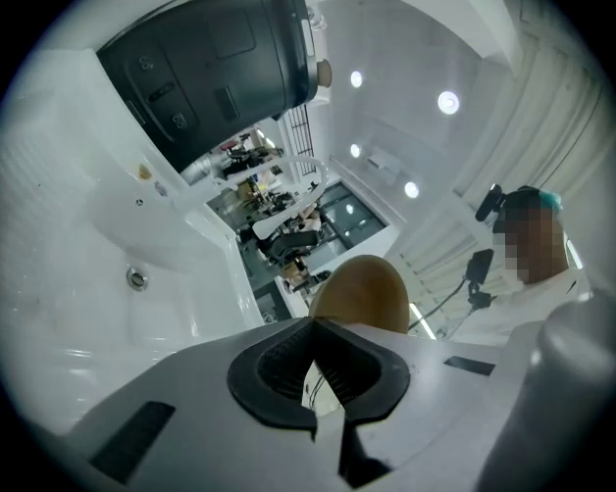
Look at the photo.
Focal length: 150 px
Operator: If you stretched a string from the surface at (x=221, y=243) straight to the surface at (x=280, y=253), how long would it be?
a) 5.2 metres
b) 1.2 metres
c) 0.6 metres
d) 2.5 metres
Robot: b
Operator: Estimate depth: the surface at (x=259, y=157).
a) 5.8 metres
b) 3.2 metres
Robot: b
Operator: The surface at (x=221, y=243) and the surface at (x=280, y=253): which is further from the camera?
a) the surface at (x=221, y=243)
b) the surface at (x=280, y=253)
Robot: b
Operator: Let me know the depth of the surface at (x=370, y=194).
a) 5.0 metres
b) 3.5 metres
Robot: a
Operator: How far away from the viewer does the surface at (x=325, y=126) sit?
a) 2.1 metres
b) 1.0 metres
c) 4.5 metres
d) 9.9 metres
Robot: c
Operator: Hey, which is nearer the camera, the surface at (x=392, y=317) or the surface at (x=376, y=365)?
a) the surface at (x=376, y=365)
b) the surface at (x=392, y=317)
Robot: a
